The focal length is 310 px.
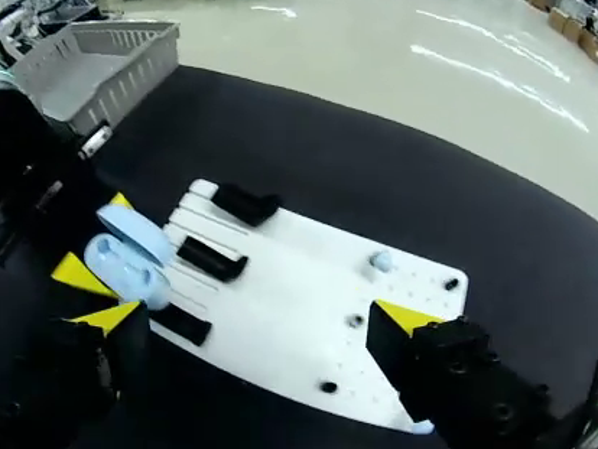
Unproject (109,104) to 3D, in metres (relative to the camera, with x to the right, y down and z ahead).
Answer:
(-0.247, -0.155, 0.322)

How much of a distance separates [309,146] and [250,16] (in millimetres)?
2415

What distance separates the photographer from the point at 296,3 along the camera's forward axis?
2.252 m

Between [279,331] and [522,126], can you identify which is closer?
[279,331]

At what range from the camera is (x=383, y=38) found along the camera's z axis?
197.5 cm

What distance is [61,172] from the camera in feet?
0.522

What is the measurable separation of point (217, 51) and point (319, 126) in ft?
6.141

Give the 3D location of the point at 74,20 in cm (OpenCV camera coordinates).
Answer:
(-124.0, -113.2, 107.3)

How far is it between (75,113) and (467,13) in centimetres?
394.7

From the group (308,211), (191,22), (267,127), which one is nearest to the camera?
(308,211)

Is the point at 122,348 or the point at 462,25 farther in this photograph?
the point at 462,25

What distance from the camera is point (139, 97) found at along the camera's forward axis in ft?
1.234

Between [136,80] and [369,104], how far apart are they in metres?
1.422

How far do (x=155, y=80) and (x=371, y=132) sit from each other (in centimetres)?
32.7

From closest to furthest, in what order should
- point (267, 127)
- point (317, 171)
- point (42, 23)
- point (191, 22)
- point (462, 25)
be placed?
point (317, 171) → point (267, 127) → point (42, 23) → point (191, 22) → point (462, 25)

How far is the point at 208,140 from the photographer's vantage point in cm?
34.4

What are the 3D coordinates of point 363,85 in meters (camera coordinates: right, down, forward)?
(0.392, -0.803, 1.638)

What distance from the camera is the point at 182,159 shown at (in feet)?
1.080

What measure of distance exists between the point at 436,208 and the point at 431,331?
0.266 metres

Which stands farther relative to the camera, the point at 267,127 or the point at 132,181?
the point at 267,127

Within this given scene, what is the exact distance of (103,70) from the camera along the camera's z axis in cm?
42.9

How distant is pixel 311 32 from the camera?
6.417 feet

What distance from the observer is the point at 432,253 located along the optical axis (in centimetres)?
28.9
